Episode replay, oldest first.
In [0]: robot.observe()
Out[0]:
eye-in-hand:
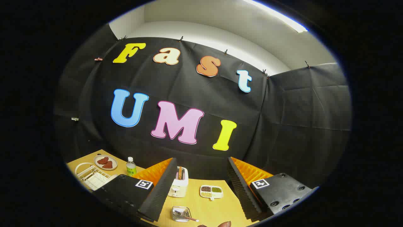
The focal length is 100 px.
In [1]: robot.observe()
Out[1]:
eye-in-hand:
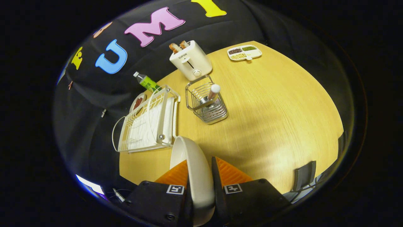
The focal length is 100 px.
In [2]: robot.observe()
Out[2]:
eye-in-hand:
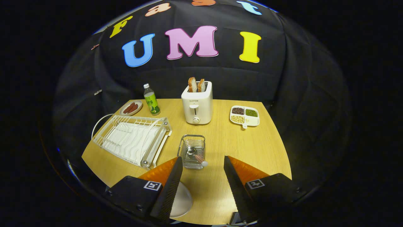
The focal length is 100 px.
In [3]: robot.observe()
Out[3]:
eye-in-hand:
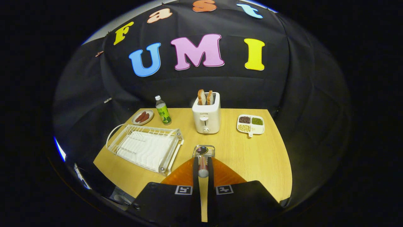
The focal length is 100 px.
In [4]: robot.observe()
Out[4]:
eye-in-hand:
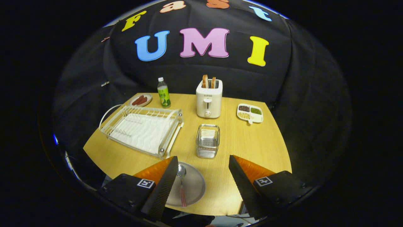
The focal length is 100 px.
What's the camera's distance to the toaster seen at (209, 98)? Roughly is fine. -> Around 17 inches.
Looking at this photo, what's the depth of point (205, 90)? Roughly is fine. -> Around 17 inches.
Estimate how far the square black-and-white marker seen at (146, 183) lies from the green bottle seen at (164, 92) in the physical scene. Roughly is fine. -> Around 22 inches.
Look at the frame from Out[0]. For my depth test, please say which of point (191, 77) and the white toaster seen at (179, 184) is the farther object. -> Point (191, 77).
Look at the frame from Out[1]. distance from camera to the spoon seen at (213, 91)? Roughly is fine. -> Around 5 inches.
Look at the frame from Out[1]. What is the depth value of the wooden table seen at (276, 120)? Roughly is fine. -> Around 7 inches.
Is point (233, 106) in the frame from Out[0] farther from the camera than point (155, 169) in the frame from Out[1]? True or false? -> True.
